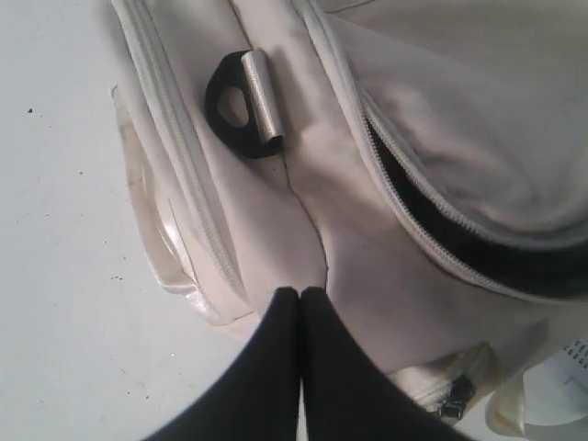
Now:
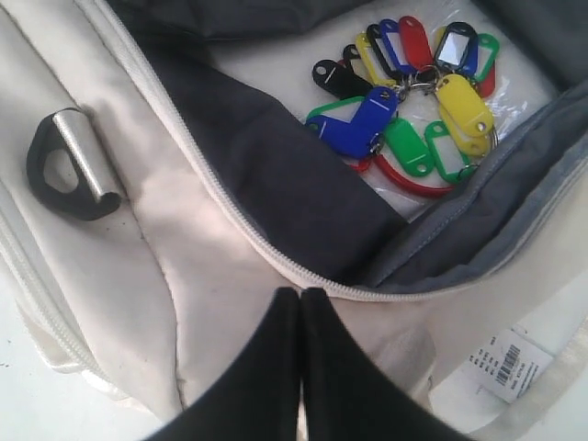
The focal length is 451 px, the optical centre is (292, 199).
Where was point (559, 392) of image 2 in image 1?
out of view
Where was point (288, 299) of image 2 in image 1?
on the gripper
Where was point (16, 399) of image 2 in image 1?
[127, 310]
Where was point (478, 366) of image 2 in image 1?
[571, 356]
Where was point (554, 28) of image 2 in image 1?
out of view
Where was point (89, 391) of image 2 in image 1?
[189, 314]
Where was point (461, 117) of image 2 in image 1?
out of view
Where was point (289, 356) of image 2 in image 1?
on the gripper
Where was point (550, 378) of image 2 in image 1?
out of view
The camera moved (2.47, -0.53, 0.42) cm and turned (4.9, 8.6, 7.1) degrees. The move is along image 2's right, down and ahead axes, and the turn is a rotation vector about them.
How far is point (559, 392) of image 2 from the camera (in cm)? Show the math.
In image 1: out of view, so can't triangulate
Depth by eye ≈ 31.9 cm
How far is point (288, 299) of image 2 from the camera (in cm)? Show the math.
In image 1: it moves with the camera, so can't triangulate
Depth by eye ≈ 10.6 cm
